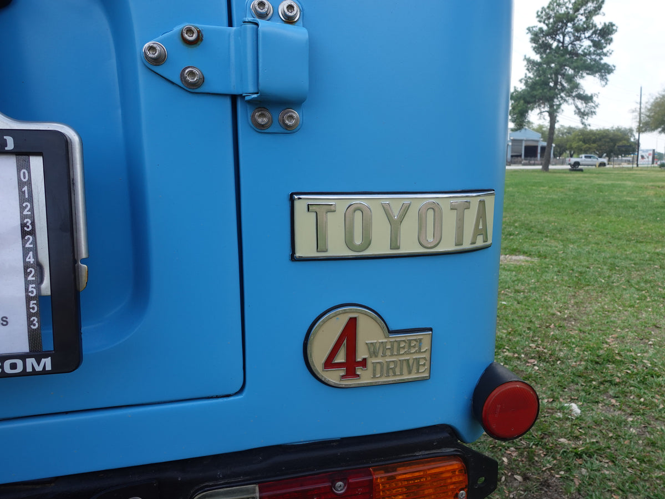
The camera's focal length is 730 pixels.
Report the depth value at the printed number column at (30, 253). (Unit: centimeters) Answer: 47.4 cm
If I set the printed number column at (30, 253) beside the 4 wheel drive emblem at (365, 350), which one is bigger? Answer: the printed number column
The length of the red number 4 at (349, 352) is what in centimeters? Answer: 4.8 cm
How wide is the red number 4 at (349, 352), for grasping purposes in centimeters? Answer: 3.0 cm
